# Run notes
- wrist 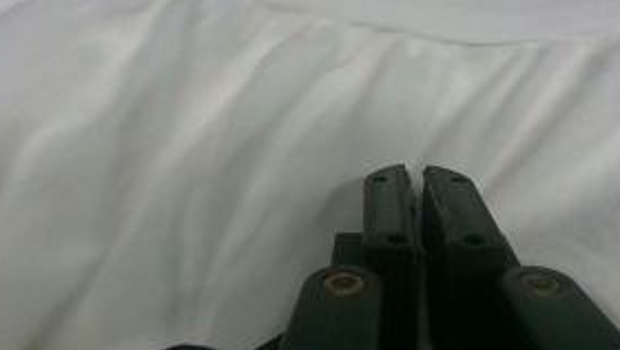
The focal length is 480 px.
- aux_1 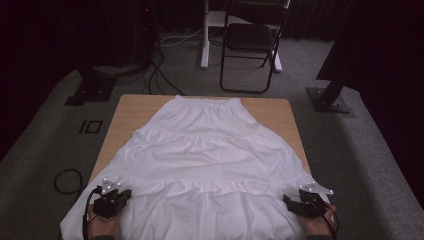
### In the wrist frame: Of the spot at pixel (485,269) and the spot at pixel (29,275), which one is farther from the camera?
spot at pixel (29,275)

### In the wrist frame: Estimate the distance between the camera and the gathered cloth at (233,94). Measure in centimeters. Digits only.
14.9

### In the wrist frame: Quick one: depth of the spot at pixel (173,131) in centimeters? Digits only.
14.4

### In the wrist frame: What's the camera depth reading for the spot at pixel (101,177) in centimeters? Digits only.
13.2

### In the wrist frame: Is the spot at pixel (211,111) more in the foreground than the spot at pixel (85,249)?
no

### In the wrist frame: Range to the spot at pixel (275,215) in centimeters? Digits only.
13.0

